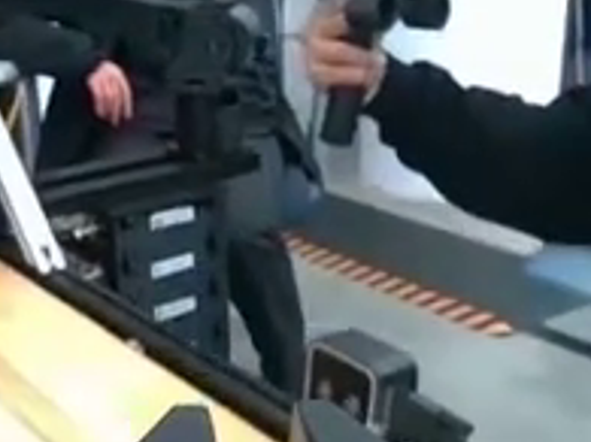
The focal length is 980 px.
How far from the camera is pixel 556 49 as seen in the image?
11.541 feet

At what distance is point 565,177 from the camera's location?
0.700m

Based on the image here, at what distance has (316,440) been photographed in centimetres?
9.2

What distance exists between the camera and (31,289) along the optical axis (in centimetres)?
66.7

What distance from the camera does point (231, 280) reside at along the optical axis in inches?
37.08

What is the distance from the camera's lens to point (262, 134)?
931mm

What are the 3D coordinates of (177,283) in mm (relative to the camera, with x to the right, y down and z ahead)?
(-110, 57, 885)

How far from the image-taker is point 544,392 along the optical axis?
229.4 cm

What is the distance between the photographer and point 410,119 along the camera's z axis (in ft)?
2.342

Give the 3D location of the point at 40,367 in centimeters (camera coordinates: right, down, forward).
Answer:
(-14.8, 8.5, 55.3)

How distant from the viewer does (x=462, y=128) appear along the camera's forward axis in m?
0.713

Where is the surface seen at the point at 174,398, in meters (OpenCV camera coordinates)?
(-0.066, 0.095, 0.520)
